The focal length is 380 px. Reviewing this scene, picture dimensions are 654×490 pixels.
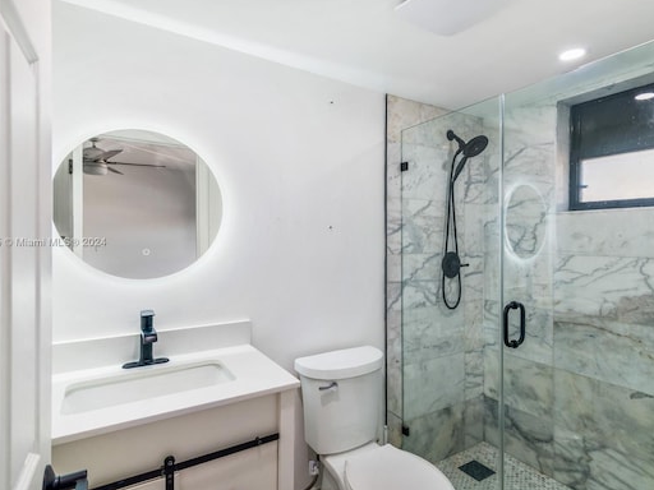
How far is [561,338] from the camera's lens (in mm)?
2097

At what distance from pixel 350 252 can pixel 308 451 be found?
3.41ft

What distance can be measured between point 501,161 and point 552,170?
0.92ft

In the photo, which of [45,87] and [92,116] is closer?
[45,87]

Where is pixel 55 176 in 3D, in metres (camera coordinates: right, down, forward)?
(-0.99, -0.25, 1.47)

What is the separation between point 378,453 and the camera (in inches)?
66.9

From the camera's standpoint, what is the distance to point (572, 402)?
205 cm

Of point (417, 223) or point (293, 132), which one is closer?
point (293, 132)

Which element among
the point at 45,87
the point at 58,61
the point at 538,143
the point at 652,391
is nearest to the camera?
the point at 45,87

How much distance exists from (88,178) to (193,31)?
740mm

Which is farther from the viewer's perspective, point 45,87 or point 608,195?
point 608,195

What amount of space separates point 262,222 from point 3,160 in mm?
1352

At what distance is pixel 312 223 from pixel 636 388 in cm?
181

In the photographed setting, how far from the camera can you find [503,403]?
225 centimetres

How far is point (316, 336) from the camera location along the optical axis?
1.98 metres

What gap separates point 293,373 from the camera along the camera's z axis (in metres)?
1.91

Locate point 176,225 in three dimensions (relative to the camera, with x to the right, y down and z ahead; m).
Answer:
(-0.63, -0.09, 1.67)

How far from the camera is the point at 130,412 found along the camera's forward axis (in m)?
1.13

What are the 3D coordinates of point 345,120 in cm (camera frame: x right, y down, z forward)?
(11, -68, 208)

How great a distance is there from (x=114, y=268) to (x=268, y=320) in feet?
2.26

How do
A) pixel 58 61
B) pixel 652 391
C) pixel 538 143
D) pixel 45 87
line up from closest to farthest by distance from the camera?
pixel 45 87 → pixel 58 61 → pixel 652 391 → pixel 538 143

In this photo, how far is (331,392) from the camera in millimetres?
1731

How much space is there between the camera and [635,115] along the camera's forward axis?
5.74ft
